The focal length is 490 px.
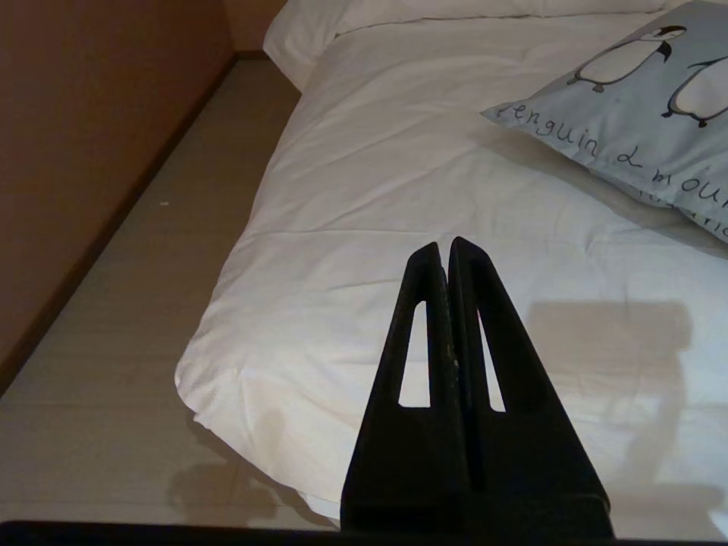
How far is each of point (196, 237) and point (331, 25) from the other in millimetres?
730

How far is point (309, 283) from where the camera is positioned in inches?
19.49

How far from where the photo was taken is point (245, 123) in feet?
6.185

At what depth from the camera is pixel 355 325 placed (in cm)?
46.2

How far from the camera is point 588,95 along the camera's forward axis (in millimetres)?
528

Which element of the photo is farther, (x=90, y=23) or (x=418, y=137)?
(x=90, y=23)

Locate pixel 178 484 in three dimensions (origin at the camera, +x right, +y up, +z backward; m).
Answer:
(-0.356, -0.410, -0.968)

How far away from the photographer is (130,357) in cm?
119.3

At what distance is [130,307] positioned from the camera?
4.275 ft

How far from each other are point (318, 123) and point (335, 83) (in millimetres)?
143

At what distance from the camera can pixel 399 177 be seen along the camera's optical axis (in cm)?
60.8

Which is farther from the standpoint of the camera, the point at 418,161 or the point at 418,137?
the point at 418,137

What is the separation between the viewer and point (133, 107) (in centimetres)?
162.5

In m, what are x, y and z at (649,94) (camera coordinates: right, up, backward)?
(0.297, 0.186, -0.487)

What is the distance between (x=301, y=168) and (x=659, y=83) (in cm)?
42.2

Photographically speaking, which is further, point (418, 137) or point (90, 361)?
point (90, 361)

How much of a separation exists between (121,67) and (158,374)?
39.01 inches

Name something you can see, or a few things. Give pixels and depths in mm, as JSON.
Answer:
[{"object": "brown wall", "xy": [29, 151], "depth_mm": 1229}]
